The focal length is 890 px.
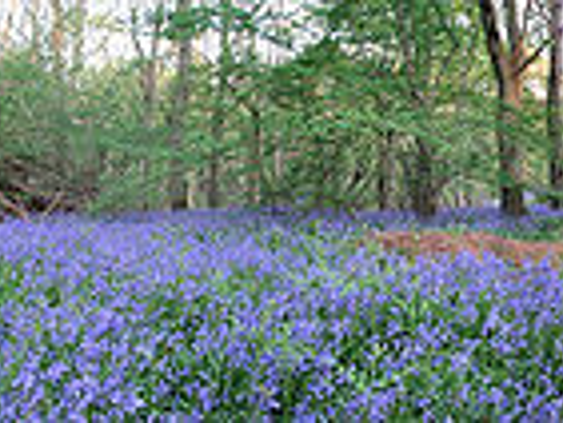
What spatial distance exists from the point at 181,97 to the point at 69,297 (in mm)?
16972

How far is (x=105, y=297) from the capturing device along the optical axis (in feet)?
12.9

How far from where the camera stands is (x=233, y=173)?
10.6 meters

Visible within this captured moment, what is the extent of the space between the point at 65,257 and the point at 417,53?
646 cm

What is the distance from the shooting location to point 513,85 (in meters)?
12.1

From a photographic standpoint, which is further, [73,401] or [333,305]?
[333,305]

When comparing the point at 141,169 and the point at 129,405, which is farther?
the point at 141,169

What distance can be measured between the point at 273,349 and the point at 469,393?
55cm

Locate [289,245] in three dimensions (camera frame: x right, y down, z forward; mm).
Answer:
(-1, 266, 7387)

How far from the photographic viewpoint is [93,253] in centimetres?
544

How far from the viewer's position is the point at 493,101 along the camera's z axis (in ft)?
37.4

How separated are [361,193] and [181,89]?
31.8 ft

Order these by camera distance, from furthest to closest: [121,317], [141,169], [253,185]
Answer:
[141,169]
[253,185]
[121,317]

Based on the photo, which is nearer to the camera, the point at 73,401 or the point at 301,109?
the point at 73,401

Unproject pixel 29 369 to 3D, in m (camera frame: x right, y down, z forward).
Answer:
(-0.68, 0.43, 2.36)

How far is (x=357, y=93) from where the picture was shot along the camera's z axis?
9927mm

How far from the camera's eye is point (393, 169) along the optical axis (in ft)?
36.5

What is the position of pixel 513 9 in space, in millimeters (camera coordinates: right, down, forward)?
(2580, -2457, 12364)

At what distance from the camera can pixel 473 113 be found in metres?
10.8

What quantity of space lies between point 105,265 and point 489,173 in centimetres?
702

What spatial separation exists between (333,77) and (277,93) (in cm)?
59

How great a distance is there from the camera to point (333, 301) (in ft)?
13.1

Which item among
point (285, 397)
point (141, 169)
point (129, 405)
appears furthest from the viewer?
point (141, 169)
